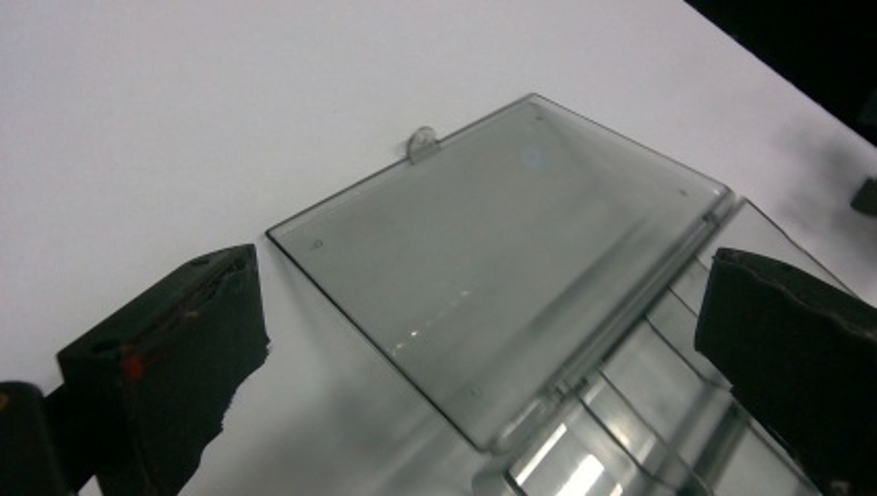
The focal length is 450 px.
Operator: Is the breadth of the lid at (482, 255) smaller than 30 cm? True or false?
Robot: true
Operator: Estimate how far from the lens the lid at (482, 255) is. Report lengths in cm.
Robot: 21.5
